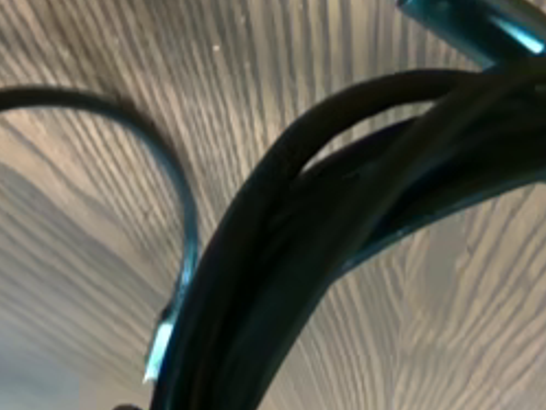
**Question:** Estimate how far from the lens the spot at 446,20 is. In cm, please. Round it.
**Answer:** 11 centimeters

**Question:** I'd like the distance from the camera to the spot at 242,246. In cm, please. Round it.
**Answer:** 8 centimeters

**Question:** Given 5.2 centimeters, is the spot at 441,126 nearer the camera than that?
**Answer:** nope

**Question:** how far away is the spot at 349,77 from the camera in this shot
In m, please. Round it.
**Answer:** 0.17 meters

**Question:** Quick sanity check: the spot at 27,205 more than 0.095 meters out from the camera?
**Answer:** yep

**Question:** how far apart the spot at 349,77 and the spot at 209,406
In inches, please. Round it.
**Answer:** 4 inches

